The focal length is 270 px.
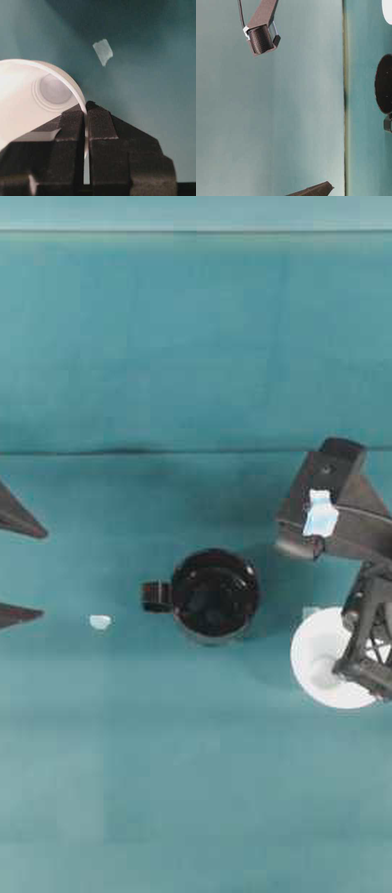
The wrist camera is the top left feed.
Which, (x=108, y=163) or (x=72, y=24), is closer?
(x=108, y=163)

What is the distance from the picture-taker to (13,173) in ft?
0.25

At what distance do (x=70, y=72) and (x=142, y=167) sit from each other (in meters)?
0.15

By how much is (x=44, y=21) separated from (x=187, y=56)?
4.48 inches

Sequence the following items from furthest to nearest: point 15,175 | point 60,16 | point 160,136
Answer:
1. point 160,136
2. point 60,16
3. point 15,175

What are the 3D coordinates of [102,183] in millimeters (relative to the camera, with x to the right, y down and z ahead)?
(1, 25, 77)

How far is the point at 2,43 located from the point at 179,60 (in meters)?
0.14

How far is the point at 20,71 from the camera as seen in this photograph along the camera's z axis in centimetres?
16.8

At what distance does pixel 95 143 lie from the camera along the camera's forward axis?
0.09 metres

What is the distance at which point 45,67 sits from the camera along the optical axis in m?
0.13

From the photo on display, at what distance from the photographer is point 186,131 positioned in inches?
8.80

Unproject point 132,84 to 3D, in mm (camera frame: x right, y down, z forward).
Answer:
(28, -11, 216)

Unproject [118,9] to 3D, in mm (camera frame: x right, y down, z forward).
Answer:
(15, -66, 199)

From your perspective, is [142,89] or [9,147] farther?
[142,89]

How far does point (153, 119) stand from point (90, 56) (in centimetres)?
7.4

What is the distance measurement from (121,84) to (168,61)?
40mm

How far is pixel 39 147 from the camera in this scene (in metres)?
0.09

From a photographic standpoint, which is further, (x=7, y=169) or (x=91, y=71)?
(x=91, y=71)

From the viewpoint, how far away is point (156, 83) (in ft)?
0.70

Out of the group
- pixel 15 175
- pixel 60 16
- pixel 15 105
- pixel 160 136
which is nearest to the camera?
pixel 15 175

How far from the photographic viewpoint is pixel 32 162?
3.14 inches

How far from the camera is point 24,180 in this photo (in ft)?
0.25

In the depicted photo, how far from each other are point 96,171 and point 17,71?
0.11 m
